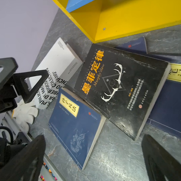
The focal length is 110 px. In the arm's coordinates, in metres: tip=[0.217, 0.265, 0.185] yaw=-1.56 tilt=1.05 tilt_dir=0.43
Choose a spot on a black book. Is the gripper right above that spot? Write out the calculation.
Black book: pixel (120, 87)
Where the gripper would land: (142, 137)
Error right in the image ≈ -0.023 m
Error up in the image ≈ 0.093 m
Image right, in the arm's axes = (cos(yaw), sin(yaw)) = (cos(-1.56), sin(-1.56)) = (0.011, -1.000)
Image up, in the arm's axes = (-sin(yaw), cos(yaw)) = (1.000, 0.011)
Move = error right × image right + error up × image up = -0.023 × (0.011, -1.000) + 0.093 × (1.000, 0.011) = (0.093, 0.024) m
New position = tip + move = (0.217, 0.265) + (0.093, 0.024) = (0.310, 0.289) m
Distance to move = √(0.093² + 0.024²) = 0.096 m
Lined up (within 0.02 m)? 0.096 ≥ 0.02, so no
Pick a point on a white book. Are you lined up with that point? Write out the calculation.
White book: pixel (55, 62)
Where the gripper would land: (142, 137)
Error right in the image ≈ -0.255 m
Error up in the image ≈ 0.231 m
Image right, in the arm's axes = (cos(yaw), sin(yaw)) = (cos(-1.56), sin(-1.56)) = (0.011, -1.000)
Image up, in the arm's axes = (-sin(yaw), cos(yaw)) = (1.000, 0.011)
Move = error right × image right + error up × image up = -0.255 × (0.011, -1.000) + 0.231 × (1.000, 0.011) = (0.228, 0.258) m
New position = tip + move = (0.217, 0.265) + (0.228, 0.258) = (0.445, 0.523) m
Distance to move = √(0.228² + 0.258²) = 0.344 m
Lined up (within 0.02 m)? 0.344 ≥ 0.02, so no
